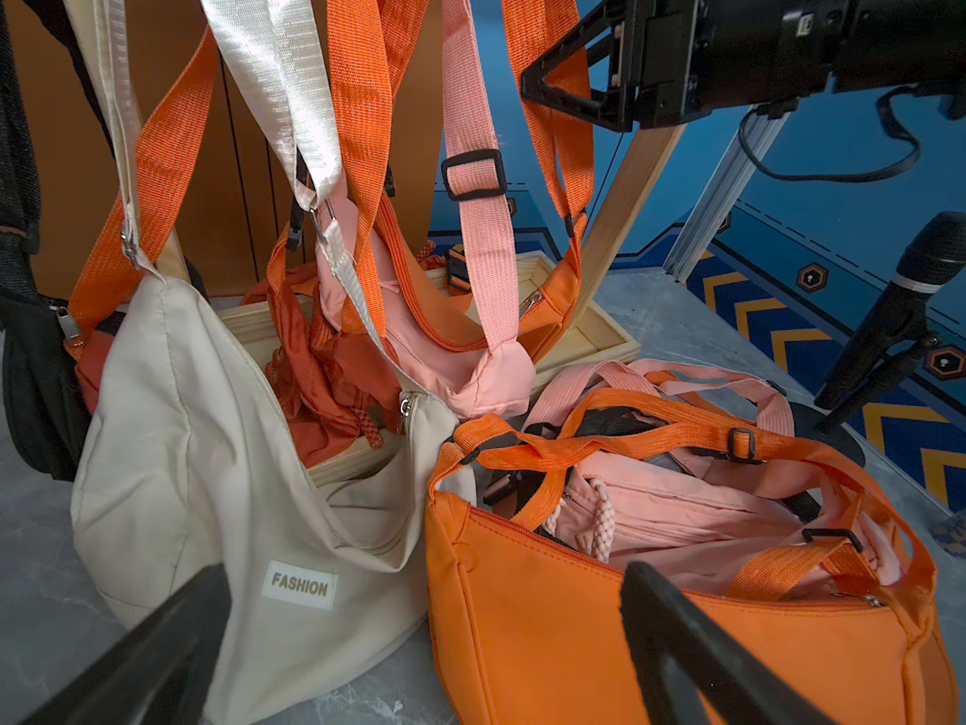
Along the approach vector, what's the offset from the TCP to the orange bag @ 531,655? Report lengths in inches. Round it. 3 inches
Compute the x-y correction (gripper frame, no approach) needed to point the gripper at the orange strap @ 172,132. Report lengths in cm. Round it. Left 15 centimeters; up 9 centimeters
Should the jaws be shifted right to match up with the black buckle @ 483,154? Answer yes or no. Yes
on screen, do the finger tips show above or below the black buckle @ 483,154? Below
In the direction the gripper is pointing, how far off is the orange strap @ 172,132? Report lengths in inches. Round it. 8 inches
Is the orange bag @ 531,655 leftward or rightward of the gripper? Right
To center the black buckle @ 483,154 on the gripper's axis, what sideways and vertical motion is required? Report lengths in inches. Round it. Right 1 inch and up 3 inches
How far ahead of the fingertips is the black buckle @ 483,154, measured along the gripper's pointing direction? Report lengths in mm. 227 millimeters
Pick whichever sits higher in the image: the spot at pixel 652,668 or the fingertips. The fingertips
